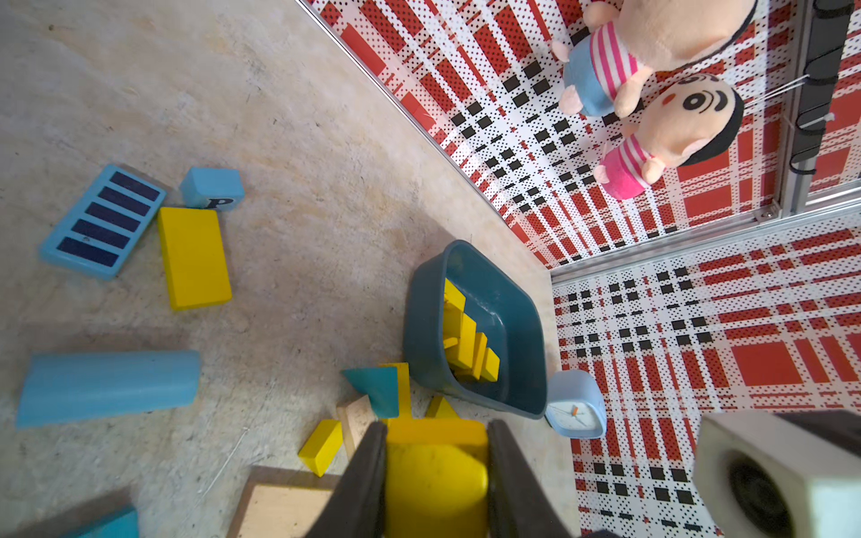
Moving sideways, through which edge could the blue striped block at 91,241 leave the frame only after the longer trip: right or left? Right.
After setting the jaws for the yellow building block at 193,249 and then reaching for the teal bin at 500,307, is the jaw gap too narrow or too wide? Too narrow.
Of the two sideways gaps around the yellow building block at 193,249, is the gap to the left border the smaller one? Yes.
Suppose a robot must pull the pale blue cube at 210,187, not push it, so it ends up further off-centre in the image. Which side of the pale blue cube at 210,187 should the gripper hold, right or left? Left.
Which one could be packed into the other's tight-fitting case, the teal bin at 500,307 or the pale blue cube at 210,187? The pale blue cube.
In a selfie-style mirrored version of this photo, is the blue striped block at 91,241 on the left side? No.
